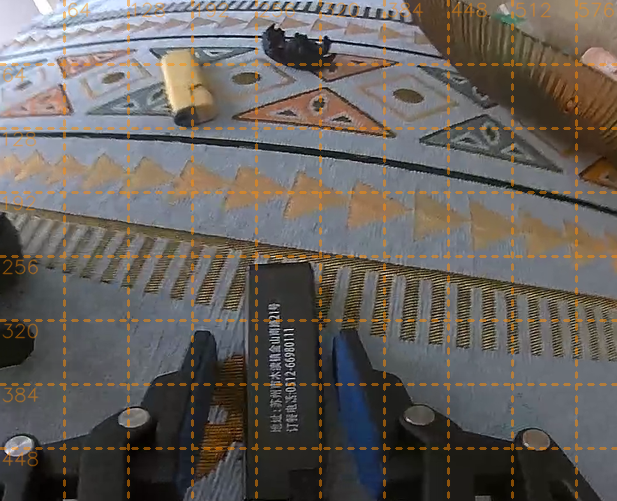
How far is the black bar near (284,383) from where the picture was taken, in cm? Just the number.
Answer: 11
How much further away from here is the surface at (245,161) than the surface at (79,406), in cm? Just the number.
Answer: 7
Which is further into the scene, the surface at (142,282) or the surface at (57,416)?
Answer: surface at (142,282)
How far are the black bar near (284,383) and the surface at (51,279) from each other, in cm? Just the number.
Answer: 11
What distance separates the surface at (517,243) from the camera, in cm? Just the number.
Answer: 16
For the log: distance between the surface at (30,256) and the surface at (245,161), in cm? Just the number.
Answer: 11
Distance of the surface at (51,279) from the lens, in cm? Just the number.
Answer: 14
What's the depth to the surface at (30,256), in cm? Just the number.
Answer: 14
